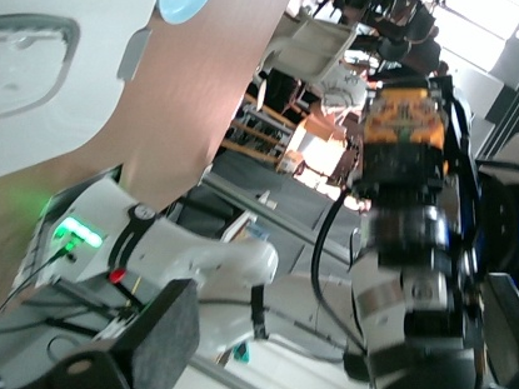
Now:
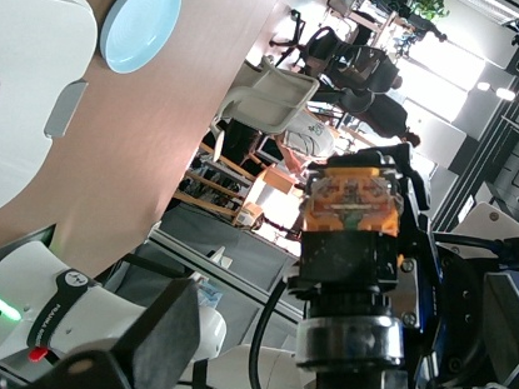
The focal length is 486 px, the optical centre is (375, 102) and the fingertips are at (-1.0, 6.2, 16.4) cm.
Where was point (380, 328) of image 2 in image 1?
[430, 220]
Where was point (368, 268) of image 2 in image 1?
[419, 172]
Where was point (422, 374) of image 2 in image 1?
[463, 266]
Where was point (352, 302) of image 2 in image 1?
[406, 198]
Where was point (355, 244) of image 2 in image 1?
[407, 153]
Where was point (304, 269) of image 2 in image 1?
[366, 173]
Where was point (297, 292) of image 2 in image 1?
[359, 192]
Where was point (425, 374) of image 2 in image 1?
[466, 268]
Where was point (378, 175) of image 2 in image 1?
[426, 97]
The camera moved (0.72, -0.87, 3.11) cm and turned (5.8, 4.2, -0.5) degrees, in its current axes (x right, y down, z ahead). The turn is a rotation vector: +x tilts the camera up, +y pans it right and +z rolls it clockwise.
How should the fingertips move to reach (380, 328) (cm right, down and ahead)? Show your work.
Same point in image 1: (430, 220)
Lens distortion: small
Corrected for the turn = (430, 220) rotated by (-5.8, -4.2, 0.5) degrees = (394, 273)
Parallax in y = 273 − 328 = -55 px
Pixels from centre = 273 − 102 = 171 px
Depth = (focal length × move down − pixels from centre × move ahead) ÷ parallax = (486 × (-0.87) − 171 × 3.11) ÷ (-55) = (-422.82 − 531.81) ÷ (-55) = -954.63 ÷ (-55) = 17.4 cm
Right of the camera = (x − centre x) × depth ÷ focal length = (380 − 375) × 17.4 ÷ 486 = 0.2 cm
Down from the camera = (y − centre y) × depth ÷ focal length = (328 − 102) × 17.4 ÷ 486 = 8.1 cm
From the fingertips = (right, down, depth) − fingertips = (0.2, 8.1, 17.4) − (-1.0, 6.2, 16.4) = (1.2, 1.9, 1.0) cm
Between the fingers? no
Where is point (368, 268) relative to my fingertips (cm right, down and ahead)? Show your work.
Same point in image 1: (419, 172)
Lens distortion: small
Corrected for the turn = (419, 172) rotated by (-5.8, -4.2, 0.5) degrees = (383, 223)
Parallax in y = 223 − 268 = -45 px
Pixels from centre = 223 − 102 = 121 px
Depth = (focal length × move down − pixels from centre × move ahead) ÷ parallax = (486 × (-0.87) − 121 × 3.11) ÷ (-45) = (-422.82 − 376.31) ÷ (-45) = -799.13 ÷ (-45) = 17.8 cm
Right of the camera = (x − centre x) × depth ÷ focal length = (368 − 375) × 17.8 ÷ 486 = -0.3 cm
Down from the camera = (y − centre y) × depth ÷ focal length = (268 − 102) × 17.8 ÷ 486 = 6.1 cm
From the fingertips = (right, down, depth) − fingertips = (-0.3, 6.1, 17.8) − (-1.0, 6.2, 16.4) = (0.7, -0.1, 1.4) cm
Between the fingers? maybe
